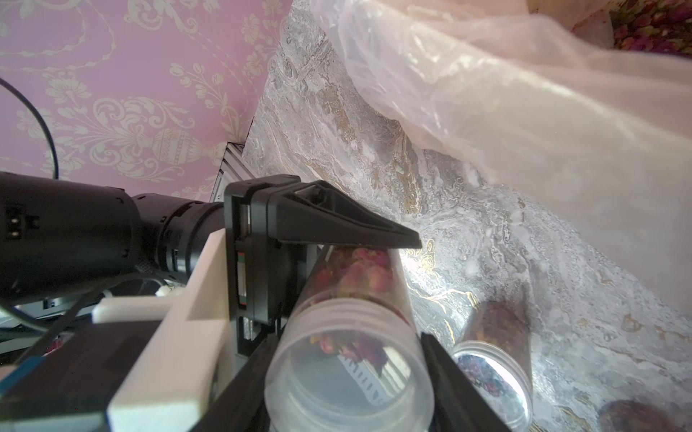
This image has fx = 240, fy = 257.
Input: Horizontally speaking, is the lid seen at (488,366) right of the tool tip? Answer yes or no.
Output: yes
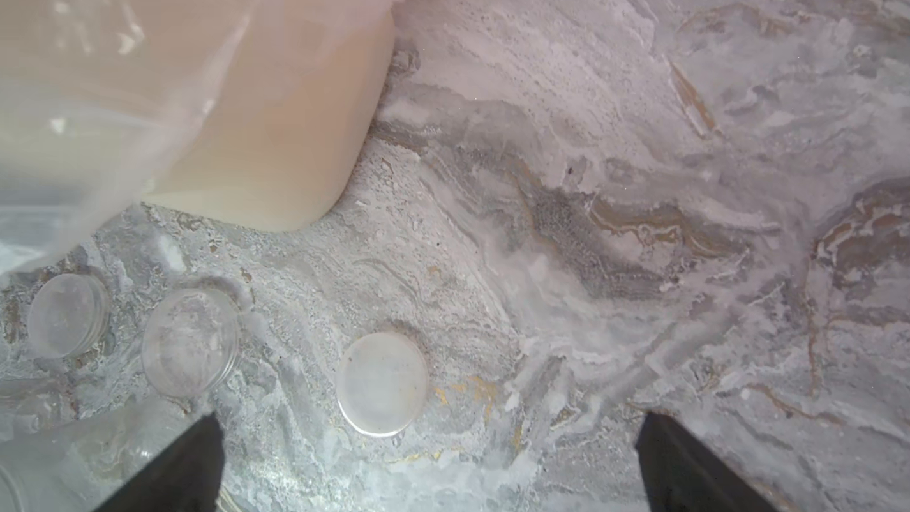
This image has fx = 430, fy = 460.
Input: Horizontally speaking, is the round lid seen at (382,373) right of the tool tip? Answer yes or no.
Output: no
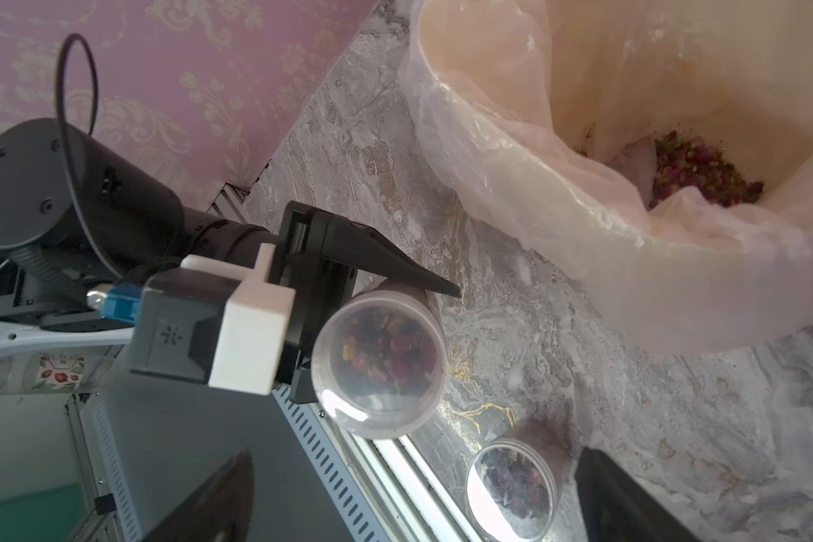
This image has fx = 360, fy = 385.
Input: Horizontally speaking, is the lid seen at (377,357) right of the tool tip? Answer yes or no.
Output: no
